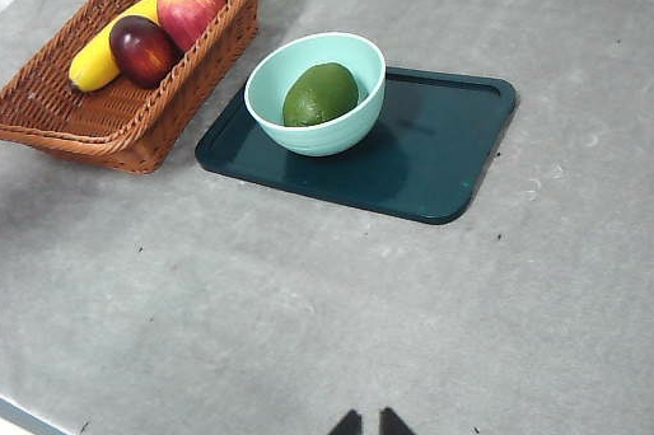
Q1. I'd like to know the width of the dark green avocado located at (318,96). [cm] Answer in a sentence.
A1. The dark green avocado located at (318,96) measures 6.2 cm across.

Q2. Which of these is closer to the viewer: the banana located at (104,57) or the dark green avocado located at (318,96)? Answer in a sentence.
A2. In the comparison between the banana located at (104,57) and the dark green avocado located at (318,96), the closer to the camera is the dark green avocado.

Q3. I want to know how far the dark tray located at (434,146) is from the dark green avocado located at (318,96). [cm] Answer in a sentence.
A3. As the crow flies, the dark tray located at (434,146) to the dark green avocado located at (318,96) is 10.5 cm.

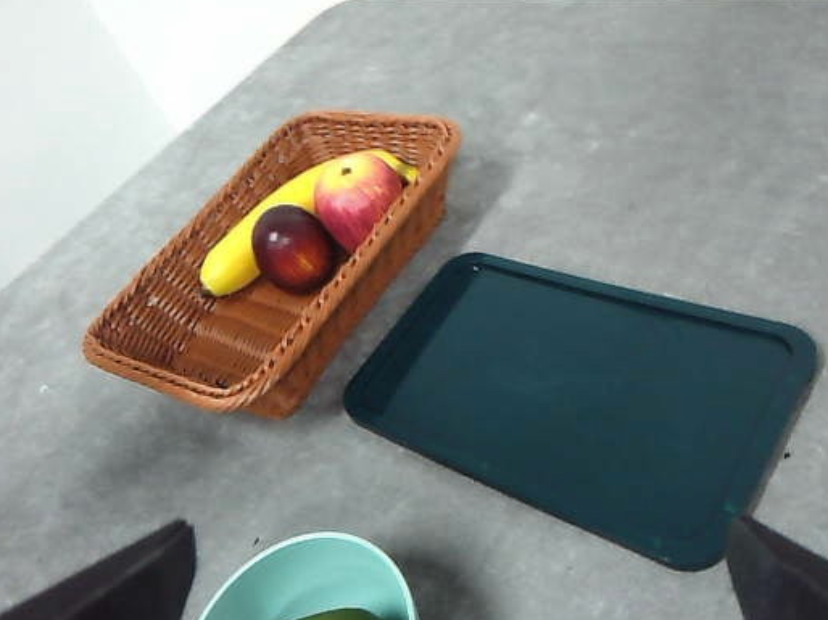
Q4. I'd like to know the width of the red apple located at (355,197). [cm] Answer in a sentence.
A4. The red apple located at (355,197) measures 6.7 cm across.

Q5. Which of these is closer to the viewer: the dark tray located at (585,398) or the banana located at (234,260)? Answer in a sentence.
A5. In the comparison between the dark tray located at (585,398) and the banana located at (234,260), the closer to the camera is the dark tray.

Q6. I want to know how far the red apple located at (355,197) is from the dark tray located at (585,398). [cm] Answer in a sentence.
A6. As the crow flies, the red apple located at (355,197) to the dark tray located at (585,398) is 22.9 cm.

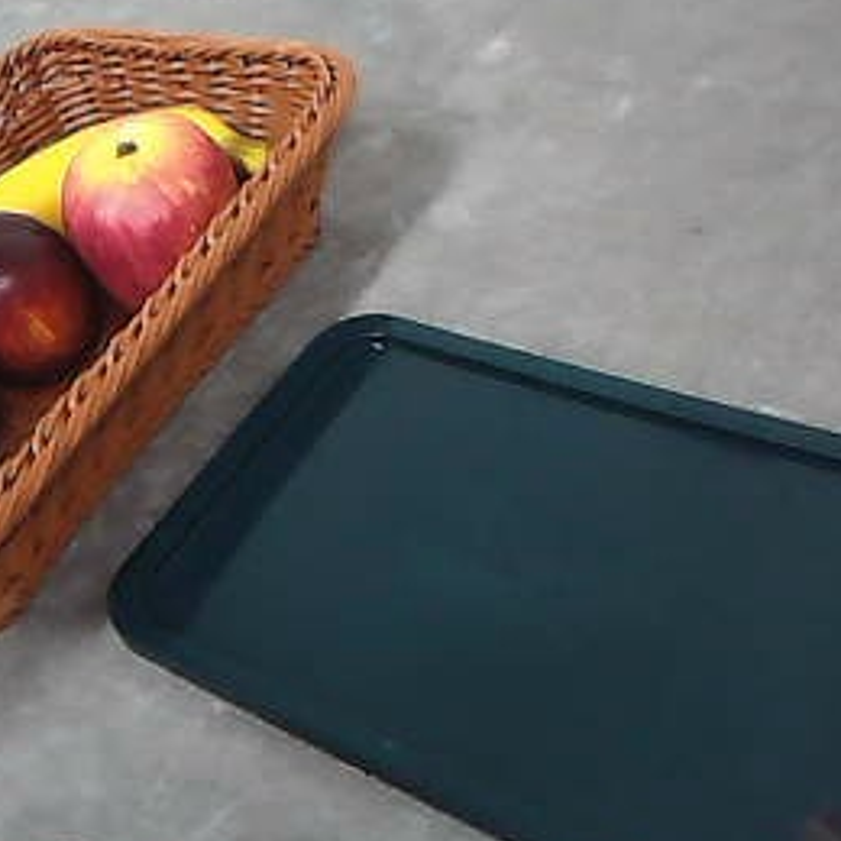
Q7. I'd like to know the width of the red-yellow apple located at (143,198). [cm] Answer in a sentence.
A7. The red-yellow apple located at (143,198) measures 6.6 cm across.

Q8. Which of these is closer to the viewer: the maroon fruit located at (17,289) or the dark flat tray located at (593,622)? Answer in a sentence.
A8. In the comparison between the maroon fruit located at (17,289) and the dark flat tray located at (593,622), the closer to the camera is the dark flat tray.

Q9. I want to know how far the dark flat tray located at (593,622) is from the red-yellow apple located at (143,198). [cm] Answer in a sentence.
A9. As the crow flies, the dark flat tray located at (593,622) to the red-yellow apple located at (143,198) is 23.1 cm.

